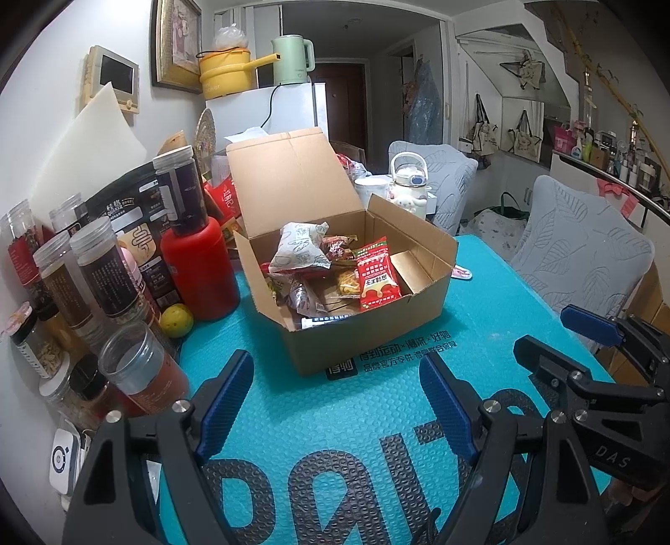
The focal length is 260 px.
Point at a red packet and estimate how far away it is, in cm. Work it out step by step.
Position in the image: (377, 281)
Opposite edges: (358, 278), (393, 268)
Apparent size = sqrt((393 - 358)^2 + (278 - 268)^2) = 36 px
Actual size: about 5.4 cm
Distance = focal length * actual size / apparent size = 260 * 5.4 / 36 = 39.0 cm
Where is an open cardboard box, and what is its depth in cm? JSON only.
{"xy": [377, 336], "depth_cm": 31.6}
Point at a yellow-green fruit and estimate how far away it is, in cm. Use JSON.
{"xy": [178, 321], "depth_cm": 34.4}
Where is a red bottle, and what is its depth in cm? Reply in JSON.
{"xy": [199, 268], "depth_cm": 33.4}
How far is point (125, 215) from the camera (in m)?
0.304
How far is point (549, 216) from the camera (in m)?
0.528
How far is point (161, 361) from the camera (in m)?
0.229
